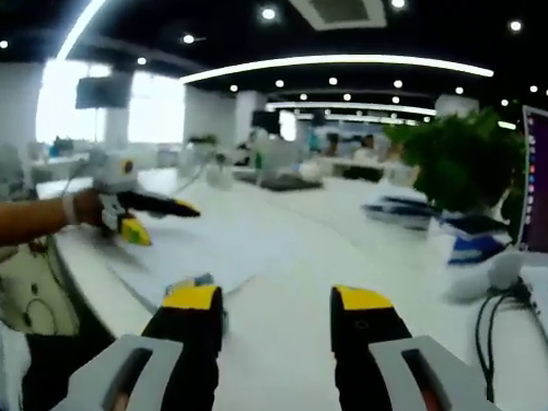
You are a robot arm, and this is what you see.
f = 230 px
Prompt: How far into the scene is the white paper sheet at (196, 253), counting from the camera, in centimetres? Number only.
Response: 32.2

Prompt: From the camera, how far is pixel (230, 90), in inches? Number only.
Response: 225.9

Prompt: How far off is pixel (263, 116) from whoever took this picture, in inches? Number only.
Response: 169.2

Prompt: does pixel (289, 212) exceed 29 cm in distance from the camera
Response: Yes

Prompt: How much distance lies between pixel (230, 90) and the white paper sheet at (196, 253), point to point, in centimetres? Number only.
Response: 639.4

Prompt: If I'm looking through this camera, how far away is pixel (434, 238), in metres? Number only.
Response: 0.335

